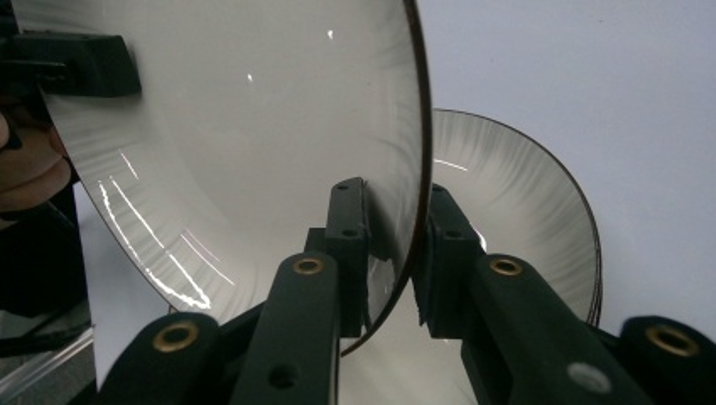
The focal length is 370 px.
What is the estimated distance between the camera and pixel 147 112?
167mm

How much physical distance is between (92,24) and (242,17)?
7.4 cm

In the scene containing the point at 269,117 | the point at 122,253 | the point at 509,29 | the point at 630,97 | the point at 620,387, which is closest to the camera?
the point at 620,387

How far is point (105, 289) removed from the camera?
9.24 inches

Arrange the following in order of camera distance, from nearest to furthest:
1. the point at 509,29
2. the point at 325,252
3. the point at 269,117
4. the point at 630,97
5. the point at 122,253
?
the point at 325,252, the point at 269,117, the point at 630,97, the point at 122,253, the point at 509,29

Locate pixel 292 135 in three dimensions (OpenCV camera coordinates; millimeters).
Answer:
(-24, -25, 137)

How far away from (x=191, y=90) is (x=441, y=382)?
15.2 cm

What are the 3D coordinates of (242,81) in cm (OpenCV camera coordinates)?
(-4.4, -4.6, 13.9)

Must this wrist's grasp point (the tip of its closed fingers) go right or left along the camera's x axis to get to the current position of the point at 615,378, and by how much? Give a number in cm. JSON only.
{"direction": "right", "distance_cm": 2.3}

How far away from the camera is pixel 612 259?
0.158m

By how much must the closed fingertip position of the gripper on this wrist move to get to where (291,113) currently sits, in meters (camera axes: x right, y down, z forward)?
(-0.033, -0.039, 0.021)

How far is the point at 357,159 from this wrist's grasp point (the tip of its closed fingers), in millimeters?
22

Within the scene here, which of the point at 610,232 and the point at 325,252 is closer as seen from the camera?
the point at 325,252

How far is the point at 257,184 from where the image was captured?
155 mm

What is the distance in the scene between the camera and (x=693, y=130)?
0.629 ft

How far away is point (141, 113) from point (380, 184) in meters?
0.129

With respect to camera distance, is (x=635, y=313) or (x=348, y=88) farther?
(x=635, y=313)

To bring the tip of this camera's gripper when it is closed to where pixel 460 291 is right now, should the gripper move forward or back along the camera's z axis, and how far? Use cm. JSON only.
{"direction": "back", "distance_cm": 3.7}

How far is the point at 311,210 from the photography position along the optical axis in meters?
0.141

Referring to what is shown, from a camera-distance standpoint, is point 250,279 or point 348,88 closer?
point 348,88

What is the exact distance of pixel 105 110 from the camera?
166 millimetres

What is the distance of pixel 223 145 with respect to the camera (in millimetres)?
156

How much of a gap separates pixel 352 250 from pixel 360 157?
0.042 metres

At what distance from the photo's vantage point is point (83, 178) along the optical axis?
171 mm

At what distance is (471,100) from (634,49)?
11.4 cm

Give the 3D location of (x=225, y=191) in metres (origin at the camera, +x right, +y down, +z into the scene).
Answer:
(-0.059, -0.005, 0.164)

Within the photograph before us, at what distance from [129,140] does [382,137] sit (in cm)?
13.0
